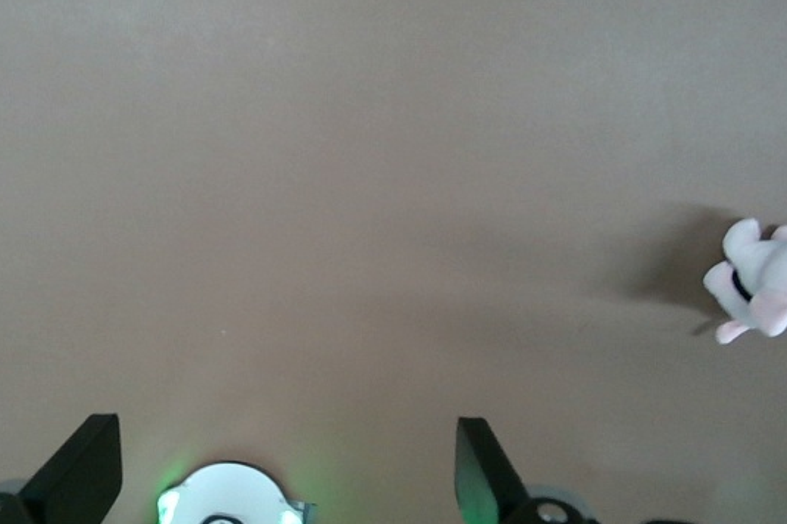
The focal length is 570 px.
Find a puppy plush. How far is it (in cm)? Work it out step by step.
Pixel: (750, 284)
Opposite edges: (747, 220), (747, 328)
Apparent span = 328 - 220 = 108 px
Physical span ~ 11.8 cm
Distance from the camera = focal length * physical span / apparent span = 570 * 11.8 / 108 = 62.3 cm
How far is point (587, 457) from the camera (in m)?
0.698
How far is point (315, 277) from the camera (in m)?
0.657
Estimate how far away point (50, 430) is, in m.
0.715
